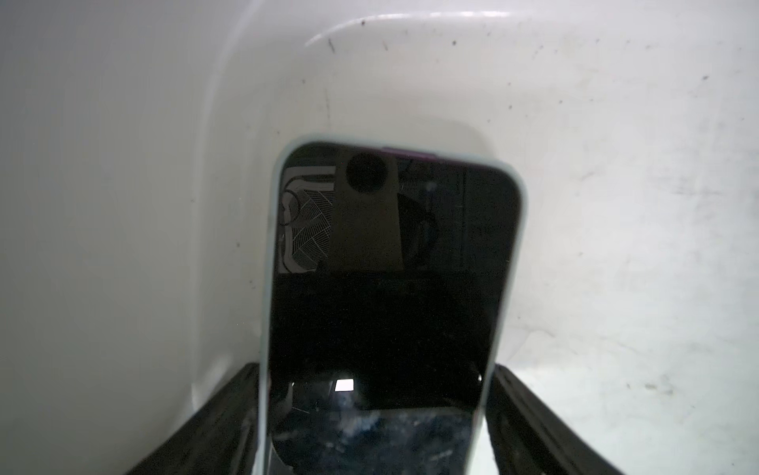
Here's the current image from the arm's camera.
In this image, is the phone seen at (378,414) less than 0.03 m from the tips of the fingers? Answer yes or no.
yes

